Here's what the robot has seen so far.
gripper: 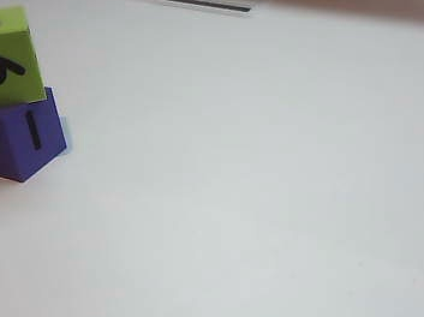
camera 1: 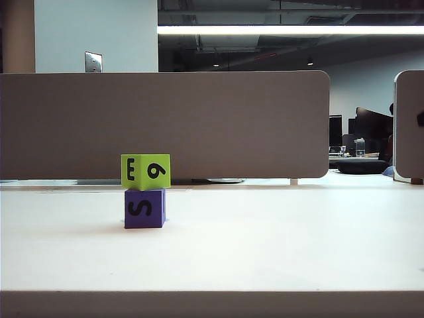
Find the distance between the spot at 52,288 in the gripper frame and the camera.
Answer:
Roughly 30.1 centimeters.
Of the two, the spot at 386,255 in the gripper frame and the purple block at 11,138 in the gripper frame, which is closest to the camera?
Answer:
The spot at 386,255 in the gripper frame.
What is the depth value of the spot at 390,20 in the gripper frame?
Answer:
Maybe 61.8 centimeters.
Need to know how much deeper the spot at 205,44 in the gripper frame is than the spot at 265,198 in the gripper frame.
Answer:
That's about 22.9 centimeters.
